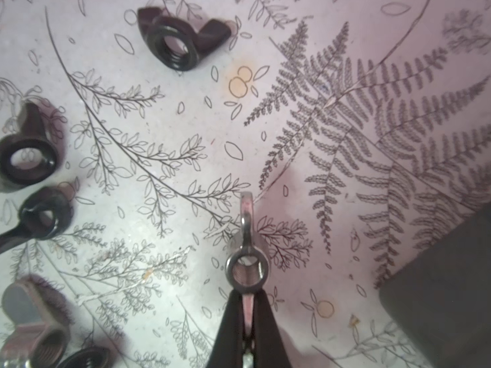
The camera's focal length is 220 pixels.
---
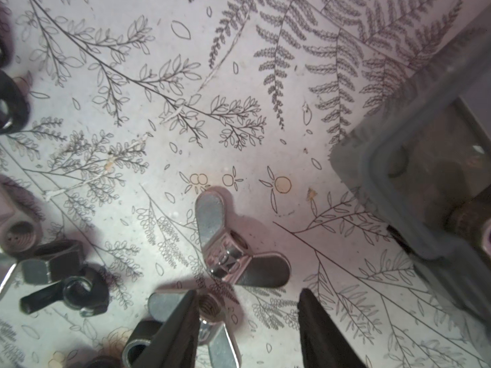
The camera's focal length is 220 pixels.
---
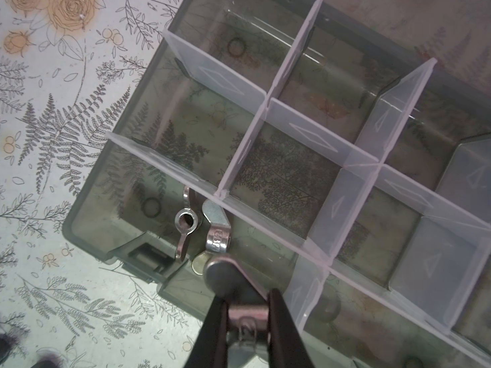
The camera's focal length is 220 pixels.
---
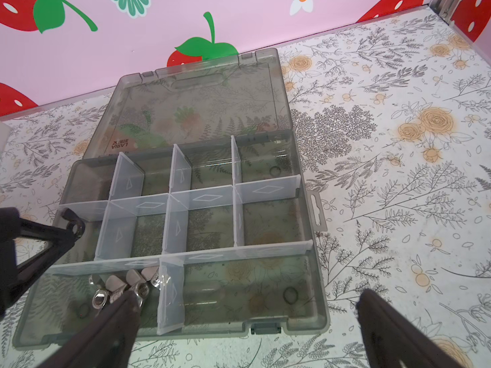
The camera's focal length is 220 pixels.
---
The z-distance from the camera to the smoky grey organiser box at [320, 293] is 20.2 centimeters.
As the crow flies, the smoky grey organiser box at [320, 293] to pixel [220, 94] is 31.9 centimeters.
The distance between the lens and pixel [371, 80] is 34.7 centimeters.
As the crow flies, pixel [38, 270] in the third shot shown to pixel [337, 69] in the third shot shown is 29.0 centimeters.
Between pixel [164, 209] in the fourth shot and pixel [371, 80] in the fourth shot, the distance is 36.0 centimeters.
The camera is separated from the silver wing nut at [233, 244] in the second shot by 11.0 centimeters.
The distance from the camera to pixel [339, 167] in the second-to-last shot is 18.1 centimeters.
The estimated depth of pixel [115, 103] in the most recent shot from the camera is 40.5 centimeters.
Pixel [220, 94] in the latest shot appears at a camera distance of 38.7 centimeters.
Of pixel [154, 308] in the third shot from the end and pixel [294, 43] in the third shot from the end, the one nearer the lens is pixel [294, 43] in the third shot from the end.
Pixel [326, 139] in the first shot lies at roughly 10.2 centimeters from the camera.
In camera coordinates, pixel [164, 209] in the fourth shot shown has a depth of 29.0 centimeters.
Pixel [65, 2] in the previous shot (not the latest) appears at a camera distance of 18.9 centimeters.
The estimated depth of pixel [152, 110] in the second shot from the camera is 10.9 centimeters.
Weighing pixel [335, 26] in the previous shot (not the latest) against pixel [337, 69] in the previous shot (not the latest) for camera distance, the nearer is pixel [335, 26] in the previous shot (not the latest).
